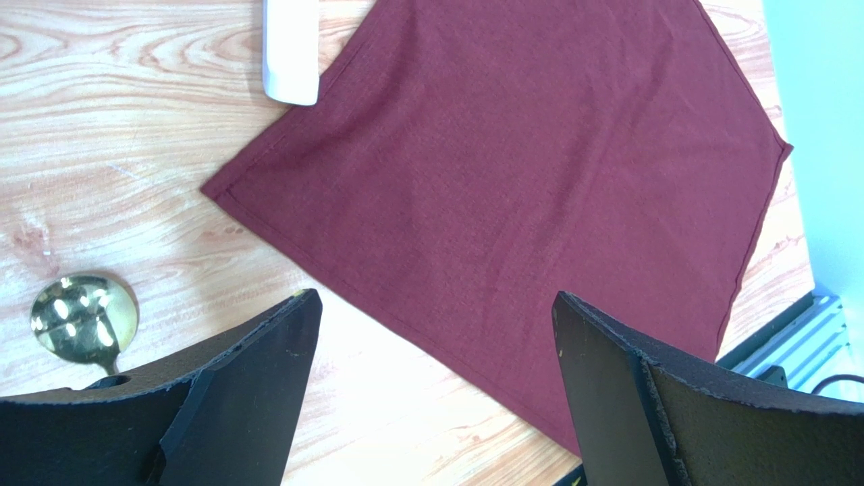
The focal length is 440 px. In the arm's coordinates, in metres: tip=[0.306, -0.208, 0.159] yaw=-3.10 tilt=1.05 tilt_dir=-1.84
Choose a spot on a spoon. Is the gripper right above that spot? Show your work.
Spoon: at (82, 312)
Spot straight below the gripper: (327, 296)
Offset right in the image ≈ -0.119 m
Offset up in the image ≈ -0.008 m
Image right, in the arm's axes = (cos(yaw), sin(yaw)) = (cos(-3.10), sin(-3.10)) = (-0.999, -0.042)
Image up, in the arm's axes = (-sin(yaw), cos(yaw)) = (0.042, -0.999)
Move = offset right · image right + offset up · image up = -0.119 · (-0.999, -0.042) + (-0.008) · (0.042, -0.999) = (0.119, 0.013) m
New position = tip + move = (0.306, -0.208) + (0.119, 0.013) = (0.425, -0.195) m
Length of the move = √(0.119² + 0.013²) = 0.120 m
Lined up (within 0.02 m)? 0.120 ≥ 0.02, so no
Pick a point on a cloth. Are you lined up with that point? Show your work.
Cloth: at (535, 150)
Spot straight below the gripper: (327, 296)
Offset right in the image ≈ 0.169 m
Offset up in the image ≈ 0.122 m
Image right, in the arm's axes = (cos(yaw), sin(yaw)) = (cos(-3.10), sin(-3.10)) = (-0.999, -0.042)
Image up, in the arm's axes = (-sin(yaw), cos(yaw)) = (0.042, -0.999)
Move = offset right · image right + offset up · image up = 0.169 · (-0.999, -0.042) + 0.122 · (0.042, -0.999) = (-0.164, -0.129) m
New position = tip + move = (0.306, -0.208) + (-0.164, -0.129) = (0.142, -0.337) m
Length of the move = √((-0.164)² + (-0.129)²) = 0.209 m
Lined up (within 0.02 m)? 0.209 ≥ 0.02, so no
